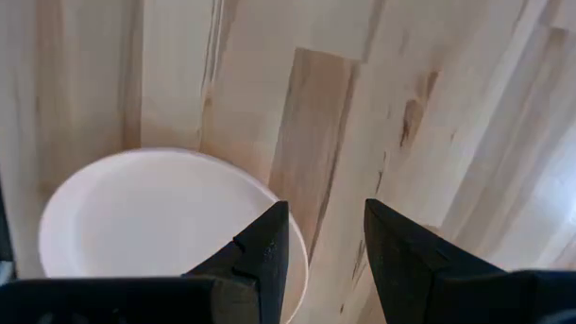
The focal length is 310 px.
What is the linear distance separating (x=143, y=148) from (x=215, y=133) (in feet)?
0.148

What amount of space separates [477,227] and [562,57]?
0.124 m

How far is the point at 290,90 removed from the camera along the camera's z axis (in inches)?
7.43

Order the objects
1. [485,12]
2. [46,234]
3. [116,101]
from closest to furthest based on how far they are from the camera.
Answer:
[485,12] < [116,101] < [46,234]

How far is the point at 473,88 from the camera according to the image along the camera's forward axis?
0.185m

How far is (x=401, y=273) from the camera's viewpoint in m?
0.073

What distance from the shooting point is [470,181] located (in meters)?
0.210

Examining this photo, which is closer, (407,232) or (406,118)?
(407,232)

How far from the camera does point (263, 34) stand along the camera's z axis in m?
0.176

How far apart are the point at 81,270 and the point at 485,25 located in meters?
0.323

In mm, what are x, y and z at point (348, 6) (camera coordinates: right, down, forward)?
(34, -87, 170)

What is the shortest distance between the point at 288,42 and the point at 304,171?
0.273ft

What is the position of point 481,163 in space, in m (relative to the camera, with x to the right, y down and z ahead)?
(0.132, 0.001, 0.205)

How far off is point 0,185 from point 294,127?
0.209 m

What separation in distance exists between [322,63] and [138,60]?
4.31 inches

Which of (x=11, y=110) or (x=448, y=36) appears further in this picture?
(x=11, y=110)

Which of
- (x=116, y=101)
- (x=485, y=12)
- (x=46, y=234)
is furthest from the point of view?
(x=46, y=234)

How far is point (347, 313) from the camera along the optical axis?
0.855ft

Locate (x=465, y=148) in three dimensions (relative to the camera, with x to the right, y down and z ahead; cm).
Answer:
(11.9, -0.9, 20.1)

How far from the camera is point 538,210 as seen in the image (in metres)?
0.218

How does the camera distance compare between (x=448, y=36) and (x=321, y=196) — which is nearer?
(x=448, y=36)

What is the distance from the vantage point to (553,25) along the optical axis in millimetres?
170

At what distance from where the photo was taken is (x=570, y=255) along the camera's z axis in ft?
0.763
